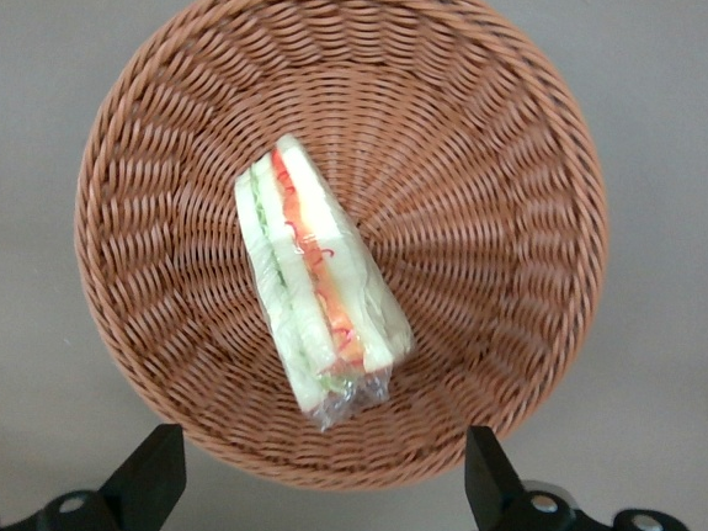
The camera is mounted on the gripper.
- how far is the hand from the basket located at 498,201 at the finger tips
No need to be exact.
- Around 19 cm.
- gripper axis vs the sandwich located at 319,291: inside 2 cm?
- No.
- What's the forward offset of the sandwich located at 319,291 from the fingertips along the tool axis? No need to be exact.
- Around 7 cm.
